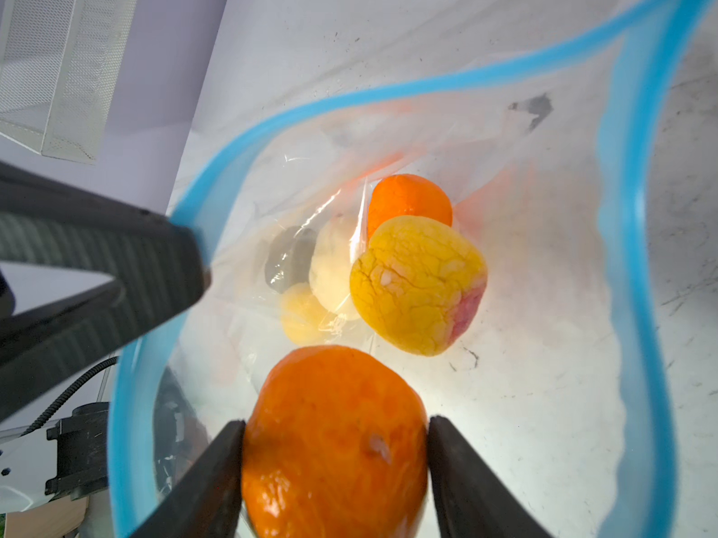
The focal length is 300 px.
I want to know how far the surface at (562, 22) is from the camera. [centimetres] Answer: 21.4 cm.
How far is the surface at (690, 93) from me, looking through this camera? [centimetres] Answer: 17.8 cm.
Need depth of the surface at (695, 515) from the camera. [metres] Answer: 0.167 m.
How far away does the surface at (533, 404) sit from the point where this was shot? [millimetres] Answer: 205 mm.
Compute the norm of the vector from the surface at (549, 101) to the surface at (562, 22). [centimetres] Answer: 5.1 cm.
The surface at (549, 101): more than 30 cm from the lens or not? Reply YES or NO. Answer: NO.
